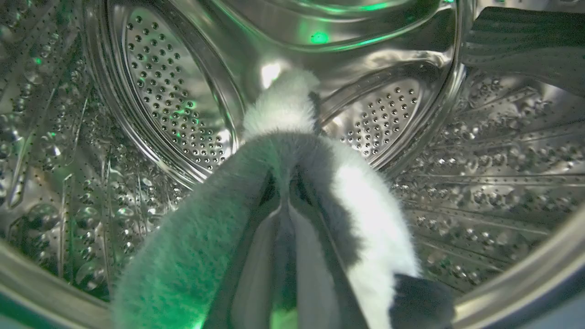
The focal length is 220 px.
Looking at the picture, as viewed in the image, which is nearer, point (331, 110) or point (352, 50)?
point (352, 50)

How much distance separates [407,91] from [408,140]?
8.2 centimetres

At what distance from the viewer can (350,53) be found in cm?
31.9

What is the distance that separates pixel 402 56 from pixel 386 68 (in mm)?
27

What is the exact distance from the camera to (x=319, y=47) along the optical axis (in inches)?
12.39

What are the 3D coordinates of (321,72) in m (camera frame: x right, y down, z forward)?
(0.050, -0.131, 0.335)

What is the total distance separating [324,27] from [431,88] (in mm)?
196

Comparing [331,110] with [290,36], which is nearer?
[290,36]

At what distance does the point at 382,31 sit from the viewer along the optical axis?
0.30m

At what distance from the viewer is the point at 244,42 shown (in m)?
0.31

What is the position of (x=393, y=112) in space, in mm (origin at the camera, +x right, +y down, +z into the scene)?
(176, -79, 371)

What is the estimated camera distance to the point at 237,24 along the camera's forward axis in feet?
0.98

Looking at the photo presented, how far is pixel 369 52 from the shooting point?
321 mm

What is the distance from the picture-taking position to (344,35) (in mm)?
305

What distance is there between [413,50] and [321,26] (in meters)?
0.14

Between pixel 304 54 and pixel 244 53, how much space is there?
0.09 meters

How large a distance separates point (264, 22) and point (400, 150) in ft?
0.98

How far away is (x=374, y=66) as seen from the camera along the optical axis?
0.33 meters

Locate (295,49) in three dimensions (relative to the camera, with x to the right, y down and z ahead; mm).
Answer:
(10, -157, 317)

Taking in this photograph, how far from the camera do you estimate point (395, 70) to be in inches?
13.30
